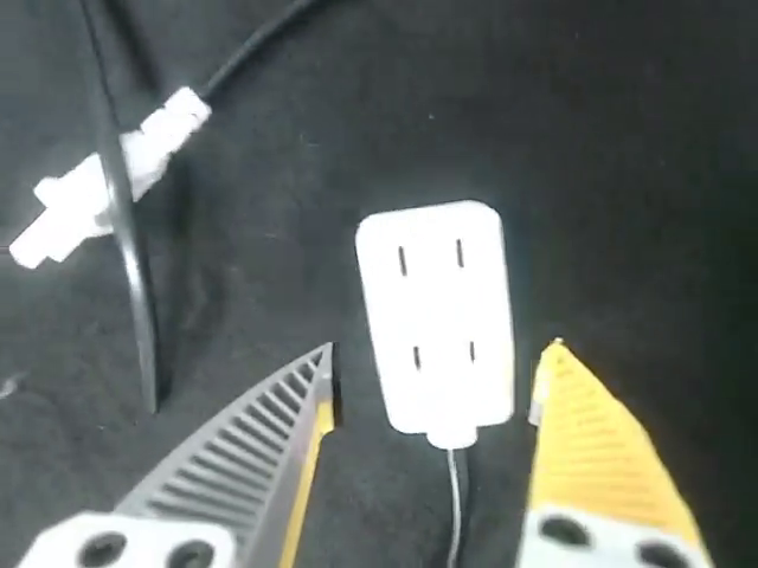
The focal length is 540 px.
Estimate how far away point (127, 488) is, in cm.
15.5
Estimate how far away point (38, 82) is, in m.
0.128
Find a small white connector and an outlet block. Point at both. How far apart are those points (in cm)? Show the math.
Small white connector: pixel (83, 193), depth: about 11.5 cm
Outlet block: pixel (437, 312), depth: about 11.5 cm
Gap in the image plane: about 8.0 cm
Depth gap = 11.5 - 11.5 = 0.0 cm
Total distance = sqrt(gap in the image plane^2 + depth gap^2) = sqrt(8.0^2 + 0.0^2) = 8.0 cm
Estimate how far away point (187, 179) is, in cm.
13.1
